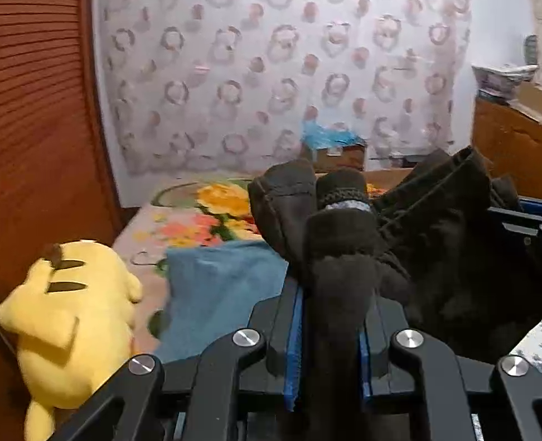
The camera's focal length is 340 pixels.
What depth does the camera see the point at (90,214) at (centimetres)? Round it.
97 centimetres
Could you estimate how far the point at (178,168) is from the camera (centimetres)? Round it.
208 centimetres
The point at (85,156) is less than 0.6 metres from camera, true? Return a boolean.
False
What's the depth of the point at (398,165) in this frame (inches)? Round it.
81 inches
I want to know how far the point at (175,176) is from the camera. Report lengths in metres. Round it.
2.10 metres
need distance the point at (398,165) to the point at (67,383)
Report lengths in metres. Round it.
2.07 metres
